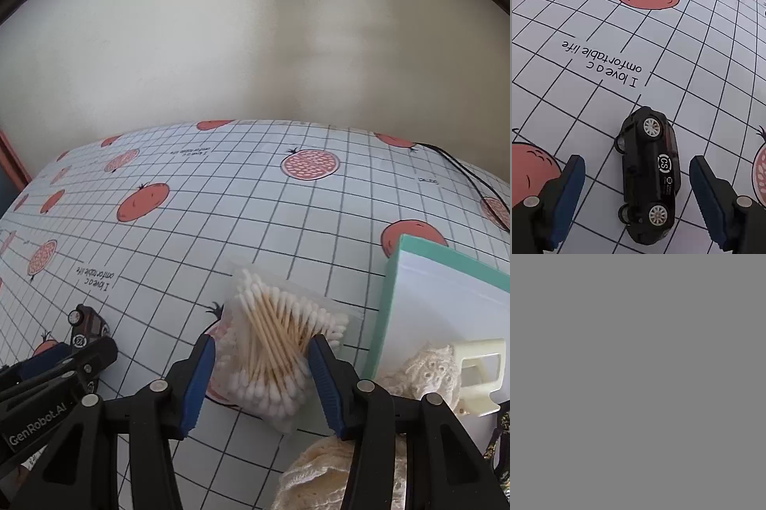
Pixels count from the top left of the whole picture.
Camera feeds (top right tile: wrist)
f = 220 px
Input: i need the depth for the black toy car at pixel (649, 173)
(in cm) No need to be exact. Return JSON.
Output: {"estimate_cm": 10}
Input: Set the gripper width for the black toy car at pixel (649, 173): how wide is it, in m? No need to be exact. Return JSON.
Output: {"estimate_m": 0.03}
